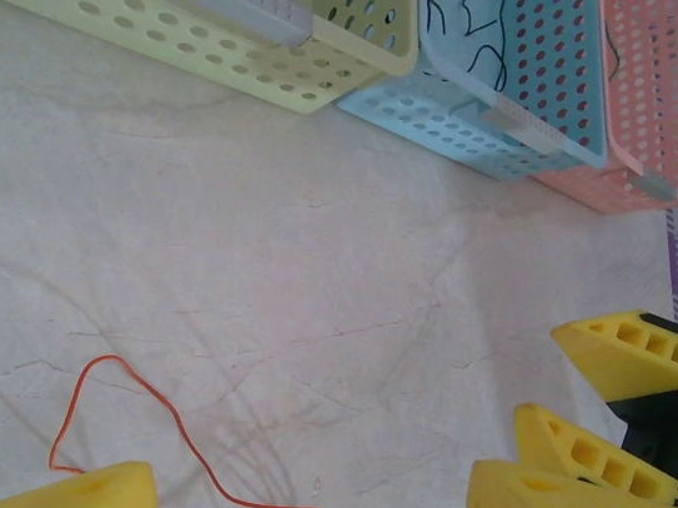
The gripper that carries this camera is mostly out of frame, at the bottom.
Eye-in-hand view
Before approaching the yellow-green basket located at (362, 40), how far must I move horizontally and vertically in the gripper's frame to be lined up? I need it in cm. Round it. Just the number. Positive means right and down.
(+2, -8)
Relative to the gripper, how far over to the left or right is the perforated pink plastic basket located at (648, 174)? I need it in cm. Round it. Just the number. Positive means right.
+29
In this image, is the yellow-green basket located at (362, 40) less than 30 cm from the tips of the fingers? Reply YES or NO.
YES.
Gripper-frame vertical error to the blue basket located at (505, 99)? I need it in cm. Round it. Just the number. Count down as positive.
-5
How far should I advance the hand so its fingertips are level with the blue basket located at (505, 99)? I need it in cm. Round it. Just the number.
24
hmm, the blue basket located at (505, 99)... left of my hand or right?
right
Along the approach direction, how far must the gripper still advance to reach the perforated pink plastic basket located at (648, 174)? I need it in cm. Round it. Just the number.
35
